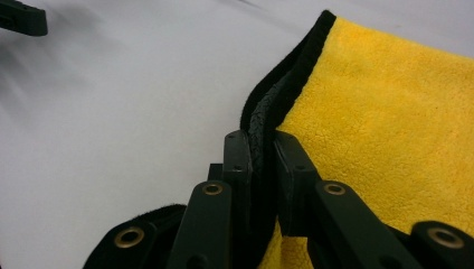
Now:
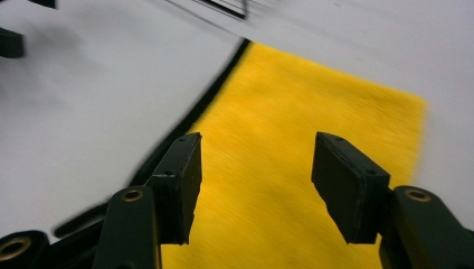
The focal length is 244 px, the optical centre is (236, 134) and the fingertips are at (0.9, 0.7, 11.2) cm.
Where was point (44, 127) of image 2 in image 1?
[67, 105]
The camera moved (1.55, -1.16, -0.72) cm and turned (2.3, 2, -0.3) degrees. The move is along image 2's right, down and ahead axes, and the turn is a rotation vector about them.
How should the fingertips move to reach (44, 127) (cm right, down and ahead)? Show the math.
Match in image 1: (67, 105)
Lens distortion: small
With the camera's turn undone = (67, 105) rotated by (-2.3, -2, 0.3) degrees = (55, 113)
Disparity in y = 113 − 127 = -14 px
Pixels from centre = 113 − 134 = -21 px
Depth = (focal length × move down − pixels from centre × move ahead) ÷ disparity = (244 × (-1.16) − (-21) × (-0.72)) ÷ (-14) = (-283.04 − 15.12) ÷ (-14) = -298.16 ÷ (-14) = 21.3 cm
Right of the camera ≈ -17.0 cm
Down from the camera ≈ -0.6 cm
Offset = (right, down, depth) − fingertips = (-17.0, -0.6, 21.3) − (0.9, 0.7, 11.2) = (-17.9, -1.3, 10.1) cm
Would closing now pinch that exact spot? no
